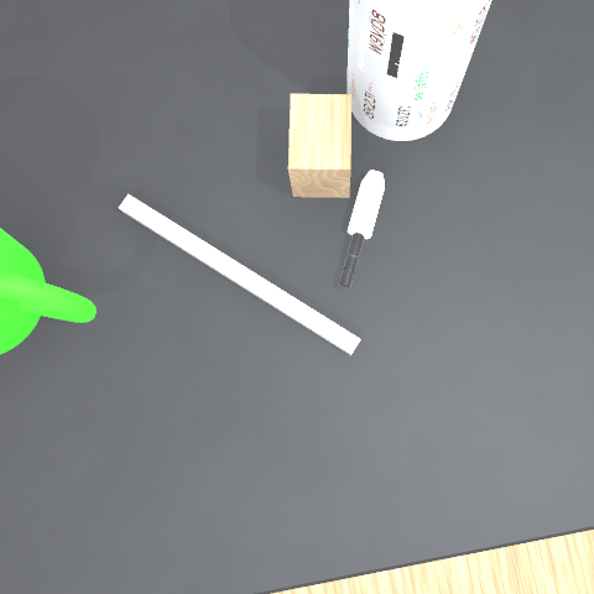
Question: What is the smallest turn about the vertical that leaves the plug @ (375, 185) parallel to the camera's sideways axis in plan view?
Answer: 74 degrees.

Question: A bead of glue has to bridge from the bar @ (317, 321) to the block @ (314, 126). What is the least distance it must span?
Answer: 0.048 meters.

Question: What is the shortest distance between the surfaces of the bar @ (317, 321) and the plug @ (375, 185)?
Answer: 0.018 meters.

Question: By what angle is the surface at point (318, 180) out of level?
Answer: 90 degrees.

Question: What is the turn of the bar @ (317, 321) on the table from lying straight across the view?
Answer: 33 degrees.

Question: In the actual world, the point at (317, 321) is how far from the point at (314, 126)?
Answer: 0.098 meters.

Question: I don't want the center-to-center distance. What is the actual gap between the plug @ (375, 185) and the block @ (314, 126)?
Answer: 0.004 meters.

